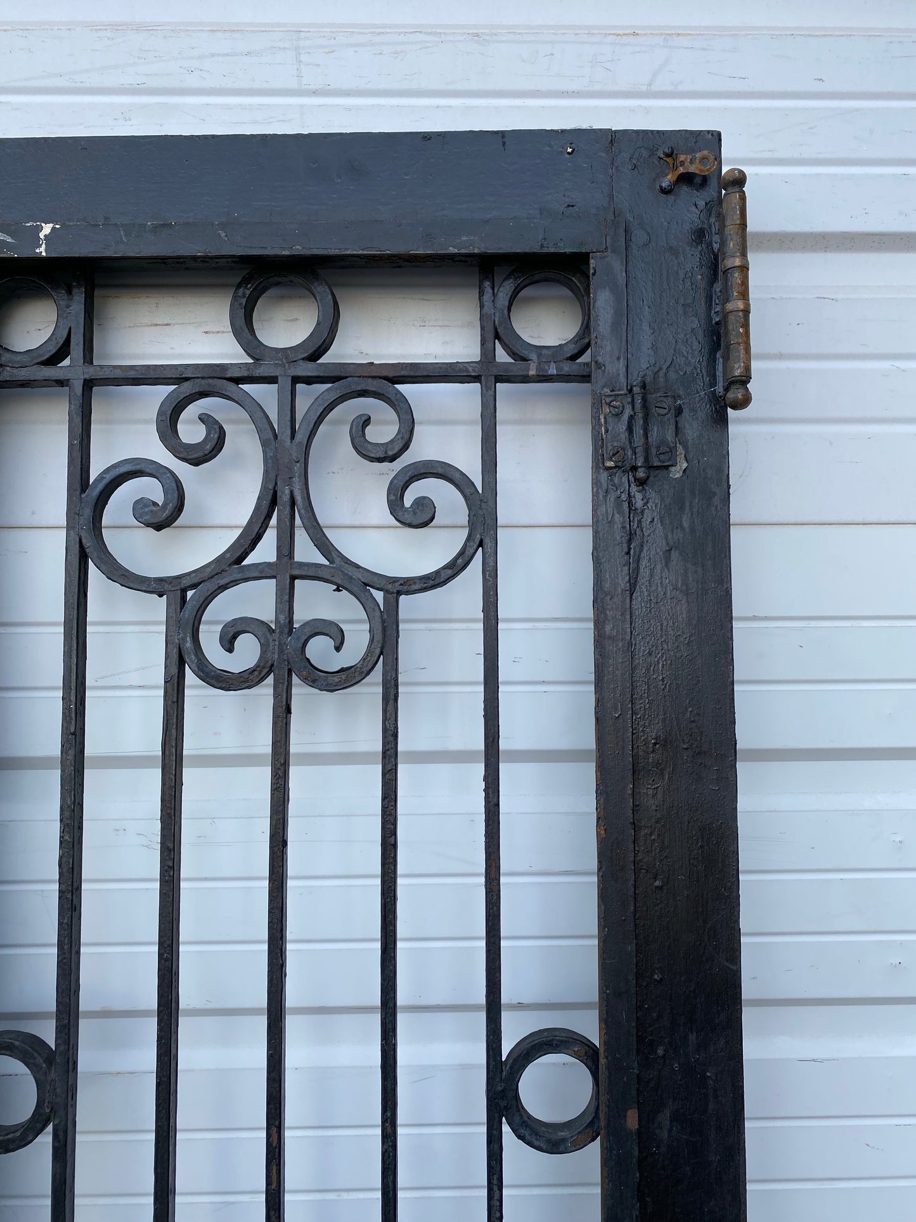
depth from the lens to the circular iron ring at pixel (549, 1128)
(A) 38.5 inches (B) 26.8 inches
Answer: (B) 26.8 inches
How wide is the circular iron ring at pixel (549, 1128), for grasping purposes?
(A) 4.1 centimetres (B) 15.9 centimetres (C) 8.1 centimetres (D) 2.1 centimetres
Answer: (C) 8.1 centimetres
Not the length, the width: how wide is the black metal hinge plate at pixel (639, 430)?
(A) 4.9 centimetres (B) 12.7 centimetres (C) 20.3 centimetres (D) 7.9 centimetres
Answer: (A) 4.9 centimetres
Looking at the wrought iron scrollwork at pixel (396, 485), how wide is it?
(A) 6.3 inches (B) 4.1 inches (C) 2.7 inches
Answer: (B) 4.1 inches
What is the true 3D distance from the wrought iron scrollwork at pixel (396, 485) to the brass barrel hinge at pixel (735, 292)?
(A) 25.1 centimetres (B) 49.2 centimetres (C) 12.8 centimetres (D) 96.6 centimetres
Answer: (A) 25.1 centimetres
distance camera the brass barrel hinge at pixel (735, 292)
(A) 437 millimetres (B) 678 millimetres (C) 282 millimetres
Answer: (B) 678 millimetres
